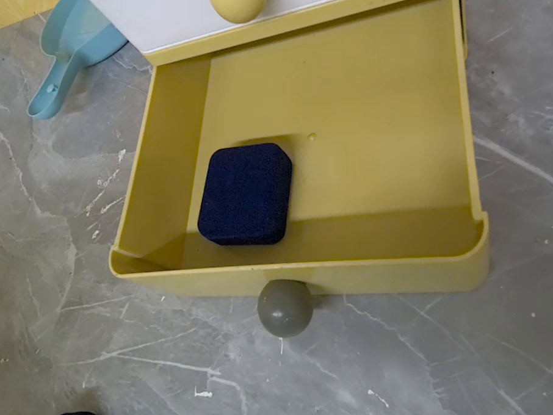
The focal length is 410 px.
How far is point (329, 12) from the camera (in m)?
0.22
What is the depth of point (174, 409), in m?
0.25
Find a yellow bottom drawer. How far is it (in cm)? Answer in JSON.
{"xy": [350, 89], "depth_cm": 27.6}
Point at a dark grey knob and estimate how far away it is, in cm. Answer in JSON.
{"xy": [284, 299], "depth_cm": 20.1}
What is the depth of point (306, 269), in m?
0.19
